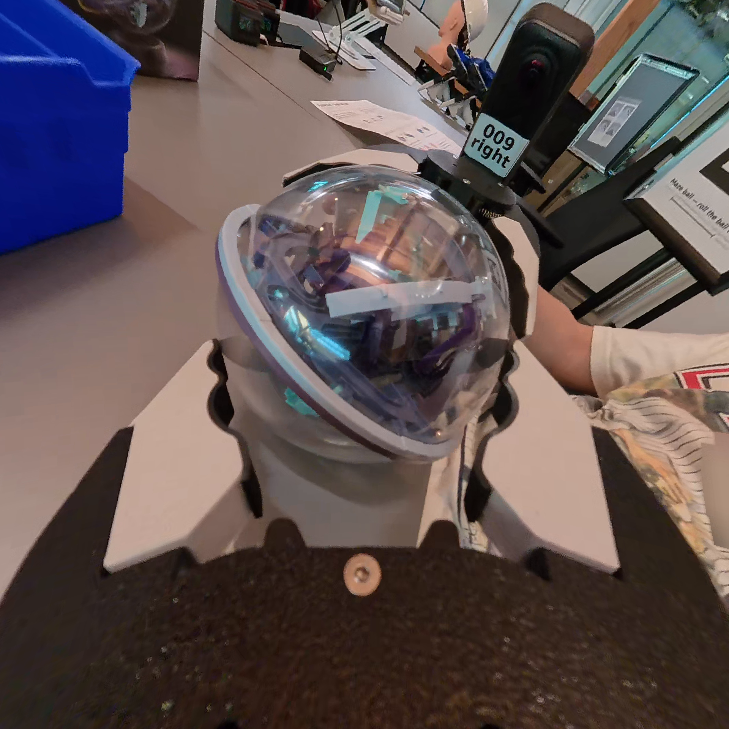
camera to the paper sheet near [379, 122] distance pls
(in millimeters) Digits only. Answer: 642
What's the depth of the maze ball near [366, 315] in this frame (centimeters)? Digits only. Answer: 11
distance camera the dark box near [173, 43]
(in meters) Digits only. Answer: 0.36
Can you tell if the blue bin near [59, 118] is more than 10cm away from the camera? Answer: yes
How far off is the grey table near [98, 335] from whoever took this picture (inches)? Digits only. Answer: 7
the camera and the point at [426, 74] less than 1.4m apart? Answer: no
